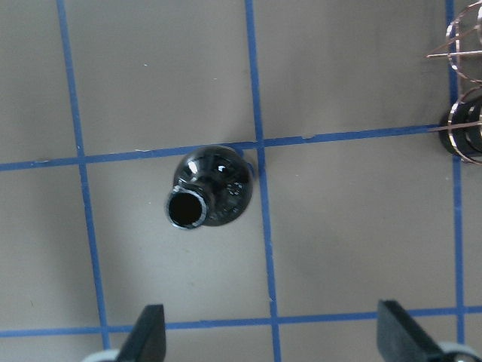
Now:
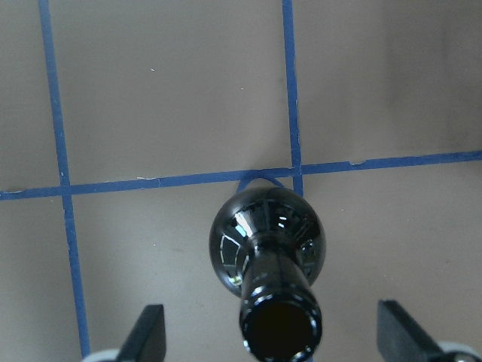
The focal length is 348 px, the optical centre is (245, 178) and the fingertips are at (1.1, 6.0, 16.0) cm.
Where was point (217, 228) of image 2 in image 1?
[176, 174]
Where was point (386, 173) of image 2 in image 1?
[332, 145]
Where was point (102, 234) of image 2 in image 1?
[110, 195]
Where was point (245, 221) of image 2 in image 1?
[194, 166]
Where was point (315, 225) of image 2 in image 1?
[246, 174]
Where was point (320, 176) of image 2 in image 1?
[278, 148]
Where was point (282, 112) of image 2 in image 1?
[247, 97]
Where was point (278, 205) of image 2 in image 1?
[221, 158]
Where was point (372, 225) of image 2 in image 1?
[321, 188]
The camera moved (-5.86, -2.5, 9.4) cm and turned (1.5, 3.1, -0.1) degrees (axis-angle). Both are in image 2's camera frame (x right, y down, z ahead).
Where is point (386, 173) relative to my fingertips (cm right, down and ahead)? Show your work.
Match in image 1: (332, 145)
Lens distortion: small
With the camera's turn undone = (332, 145) rotated by (-1.5, -3.1, 0.1) degrees = (312, 155)
Shift in x = 312 - 386 = -74 px
Pixels from centre = 312 - 245 = 67 px
Depth = (focal length * move right - pixels from centre * move ahead) / shift = (348 * (-5.86) - 67 * 9.4) / (-74) = (-2039.28 - 629.8) / (-74) = -2669.08 / (-74) = 36.1 cm
Right of the camera = (x - centre x) * depth / focal length = (386 - 245) * 36.1 / 348 = 14.6 cm
Down from the camera = (y - centre y) * depth / focal length = (173 - 178) * 36.1 / 348 = -0.5 cm
From the fingertips = (right, down, depth) - fingertips = (14.6, -0.5, 36.1) - (1.1, 6.0, 16.0) = (13.5, -6.5, 20.1) cm
Would the fingertips close on that exact spot? no
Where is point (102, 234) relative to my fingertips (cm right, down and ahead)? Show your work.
Match in image 1: (110, 195)
Lens distortion: small
With the camera's turn undone = (110, 195) rotated by (-1.5, -3.1, 0.1) degrees = (88, 204)
Shift in y = 204 - 234 = -30 px
Pixels from centre = 204 - 178 = 26 px
Depth = (focal length * move down - pixels from centre * move ahead) / shift = (348 * (-2.5) - 26 * 9.4) / (-30) = (-870 - 244.4) / (-30) = -1114.4 / (-30) = 37.1 cm
Right of the camera = (x - centre x) * depth / focal length = (102 - 245) * 37.1 / 348 = -15.2 cm
Down from the camera = (y - centre y) * depth / focal length = (234 - 178) * 37.1 / 348 = 6.0 cm
From the fingertips = (right, down, depth) - fingertips = (-15.2, 6.0, 37.1) - (1.1, 6.0, 16.0) = (-16.3, 0.0, 21.1) cm
Would the fingertips close on that exact spot? no
